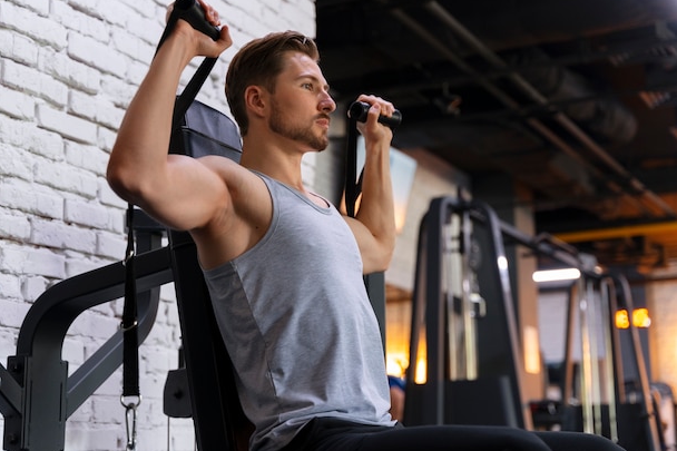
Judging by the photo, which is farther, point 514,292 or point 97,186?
point 514,292

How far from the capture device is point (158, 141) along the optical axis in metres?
1.45

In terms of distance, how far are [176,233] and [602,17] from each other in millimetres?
4786

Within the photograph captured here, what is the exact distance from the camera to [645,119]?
9809 mm

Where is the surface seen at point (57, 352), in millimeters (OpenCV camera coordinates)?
(-663, 299, 2329)

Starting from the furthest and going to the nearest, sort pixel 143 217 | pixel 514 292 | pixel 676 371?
pixel 676 371 > pixel 514 292 > pixel 143 217

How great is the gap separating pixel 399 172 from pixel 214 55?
6.90m

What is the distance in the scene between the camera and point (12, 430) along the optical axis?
223 cm

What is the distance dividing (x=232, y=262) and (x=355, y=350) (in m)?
0.25

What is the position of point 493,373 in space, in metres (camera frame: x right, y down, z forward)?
(1.55, 1.48, 9.86)

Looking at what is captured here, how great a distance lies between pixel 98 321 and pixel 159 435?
417mm

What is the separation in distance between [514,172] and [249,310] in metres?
9.04

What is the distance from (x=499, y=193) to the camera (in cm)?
1096

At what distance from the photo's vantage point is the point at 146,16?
3.03 m

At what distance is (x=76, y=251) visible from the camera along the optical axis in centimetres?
269

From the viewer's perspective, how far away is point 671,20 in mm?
6441

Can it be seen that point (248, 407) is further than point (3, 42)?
No

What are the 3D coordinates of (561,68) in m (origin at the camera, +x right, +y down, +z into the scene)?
(1.75, -1.23, 7.76)

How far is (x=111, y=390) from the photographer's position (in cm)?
278

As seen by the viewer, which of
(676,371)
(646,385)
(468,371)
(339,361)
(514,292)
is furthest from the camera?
(676,371)

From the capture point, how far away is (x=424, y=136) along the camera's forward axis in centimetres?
887

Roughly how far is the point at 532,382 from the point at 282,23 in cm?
780

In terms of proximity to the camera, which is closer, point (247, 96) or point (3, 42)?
point (247, 96)
